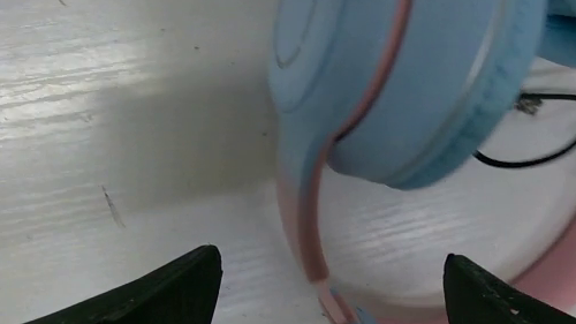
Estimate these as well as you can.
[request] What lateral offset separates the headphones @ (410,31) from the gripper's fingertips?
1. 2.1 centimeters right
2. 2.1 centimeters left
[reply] 1
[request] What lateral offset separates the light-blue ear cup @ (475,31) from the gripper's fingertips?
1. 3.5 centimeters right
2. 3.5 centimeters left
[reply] 1
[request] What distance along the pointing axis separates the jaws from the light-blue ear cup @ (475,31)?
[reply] 1.4 centimeters
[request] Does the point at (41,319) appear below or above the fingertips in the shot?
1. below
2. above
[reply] 1
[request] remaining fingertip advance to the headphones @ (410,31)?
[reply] 1.7 centimeters
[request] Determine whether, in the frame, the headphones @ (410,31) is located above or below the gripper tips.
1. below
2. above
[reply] 2
